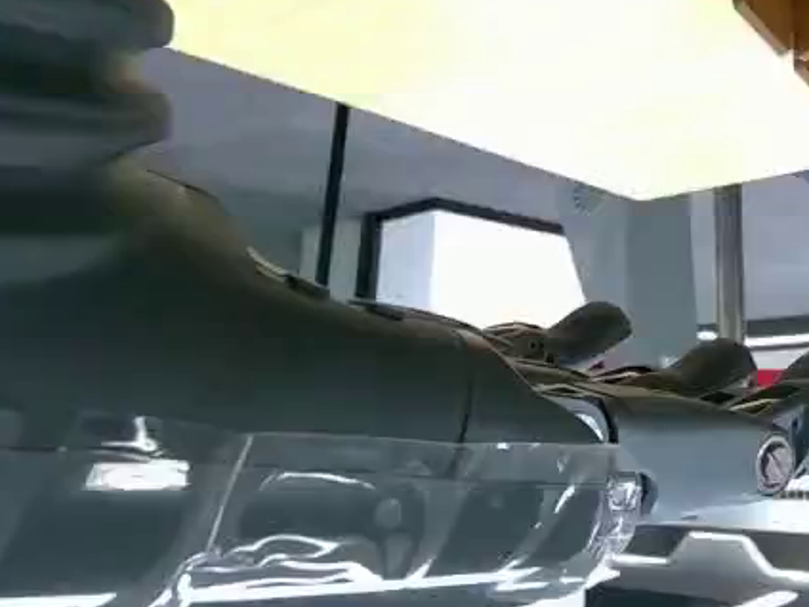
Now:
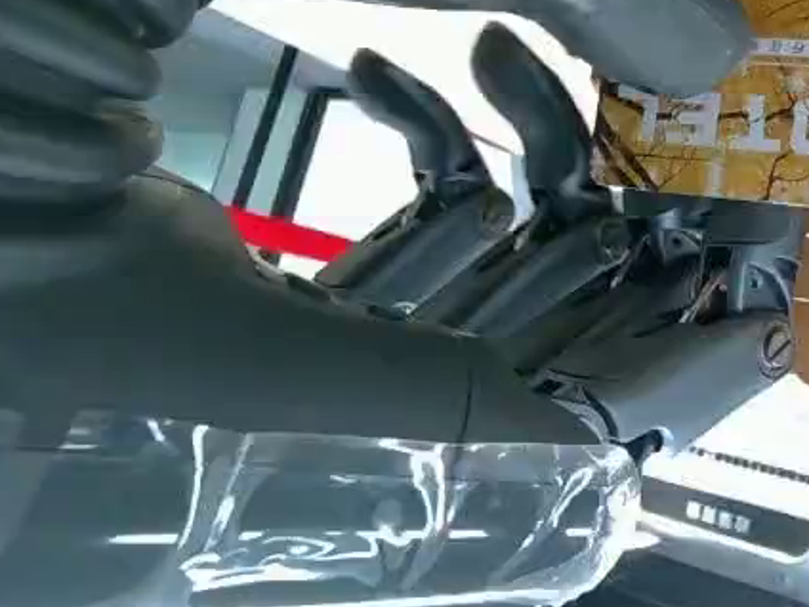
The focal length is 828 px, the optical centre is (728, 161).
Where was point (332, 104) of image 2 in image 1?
[390, 223]
